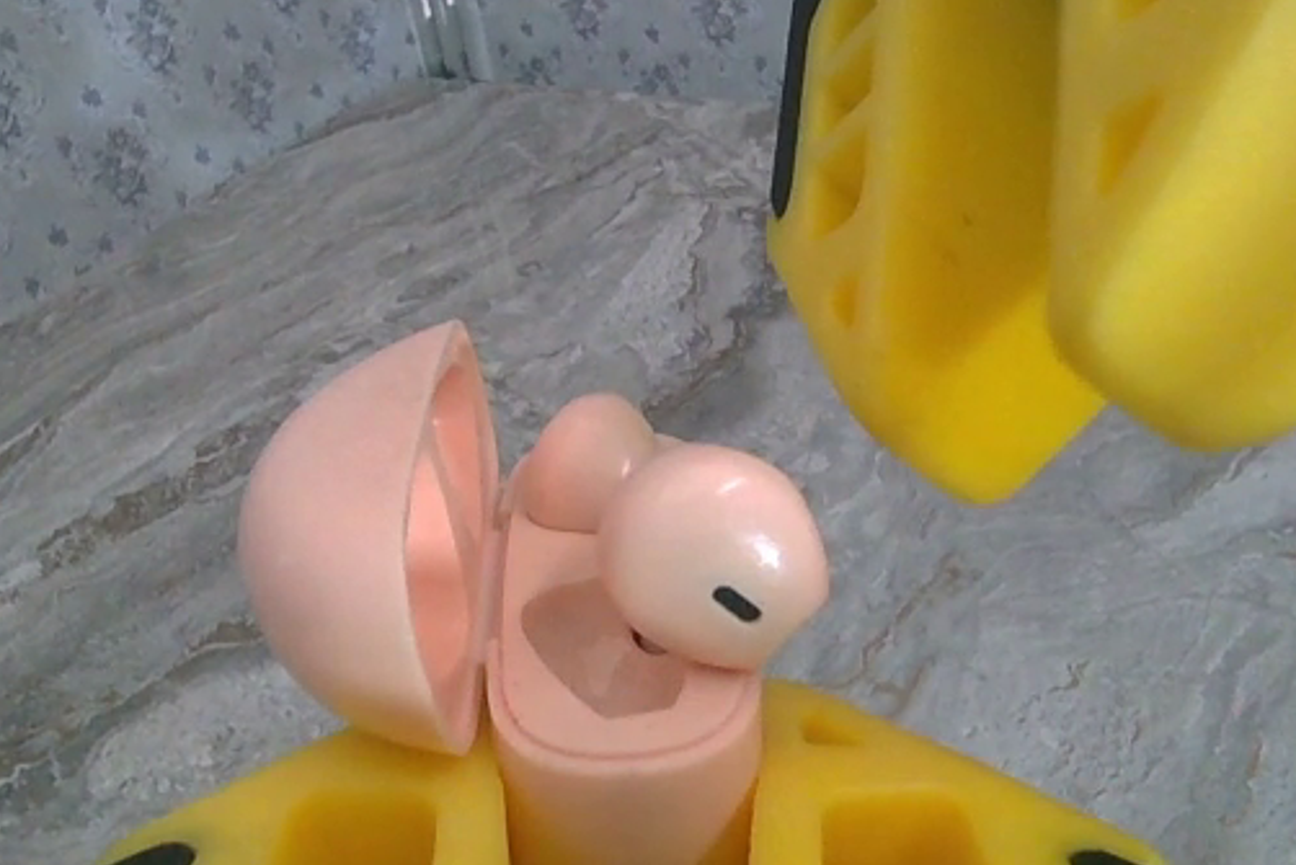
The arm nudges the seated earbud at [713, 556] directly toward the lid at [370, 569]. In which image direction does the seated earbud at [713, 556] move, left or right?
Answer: left
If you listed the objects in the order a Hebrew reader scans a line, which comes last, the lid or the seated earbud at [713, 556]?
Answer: the lid
